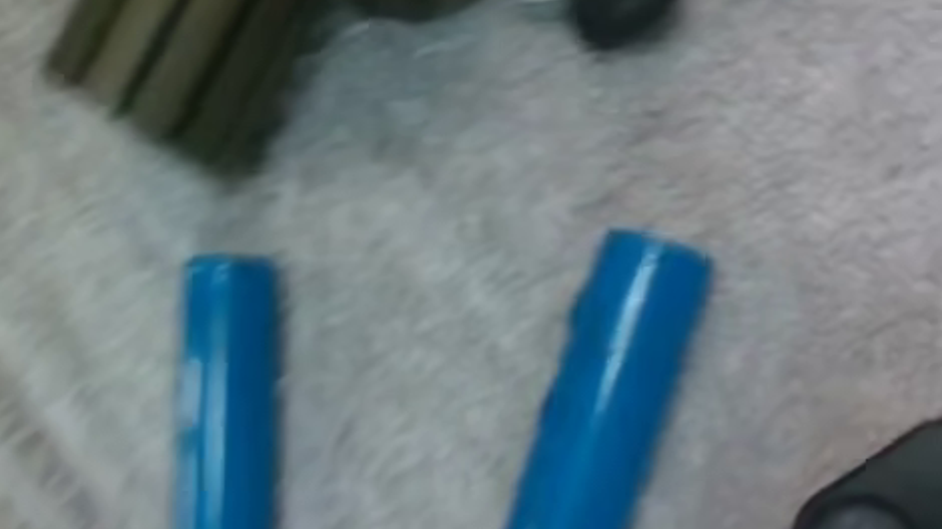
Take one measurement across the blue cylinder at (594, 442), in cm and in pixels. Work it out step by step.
Physical size ≈ 1.8 cm
Edges: (537, 423), (649, 461)
Apparent size = √((649 - 537)² + (461 - 423)²) = 118 px
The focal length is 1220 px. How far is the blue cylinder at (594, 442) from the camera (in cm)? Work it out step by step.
Depth = focal length × physical size / apparent size = 1220 × 1.8 / 118 = 18.6 cm
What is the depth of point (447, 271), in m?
0.218
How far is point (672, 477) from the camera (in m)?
0.196
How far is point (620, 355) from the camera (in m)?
0.189
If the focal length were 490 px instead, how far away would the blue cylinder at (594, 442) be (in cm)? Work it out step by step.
Depth = focal length × physical size / apparent size = 490 × 1.8 / 118 = 7.5 cm
